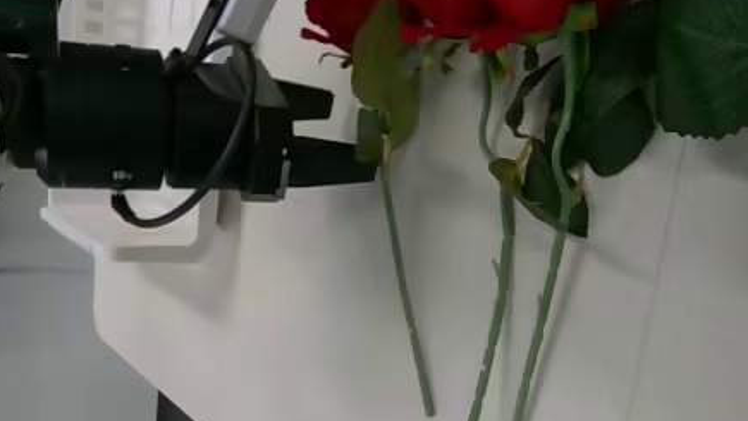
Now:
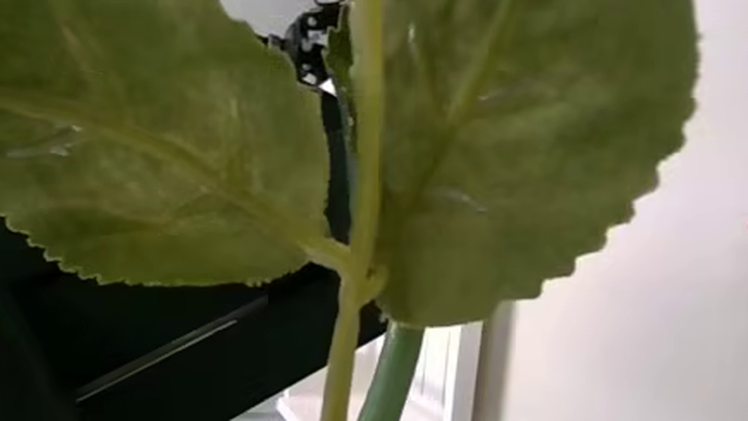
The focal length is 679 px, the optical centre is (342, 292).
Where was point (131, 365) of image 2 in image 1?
out of view
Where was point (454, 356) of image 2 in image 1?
hidden
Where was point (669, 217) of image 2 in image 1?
hidden
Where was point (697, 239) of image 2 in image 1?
hidden
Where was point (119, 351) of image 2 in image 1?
out of view
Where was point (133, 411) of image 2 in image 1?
out of view
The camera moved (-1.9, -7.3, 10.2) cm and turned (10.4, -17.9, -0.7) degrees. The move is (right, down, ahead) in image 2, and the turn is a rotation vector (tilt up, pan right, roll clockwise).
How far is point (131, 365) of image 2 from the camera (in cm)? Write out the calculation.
Match in image 1: out of view, so can't triangulate
Depth ≈ 14.2 cm
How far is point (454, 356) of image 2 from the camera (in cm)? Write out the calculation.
Match in image 1: hidden, so can't triangulate
Depth ≈ 55.8 cm
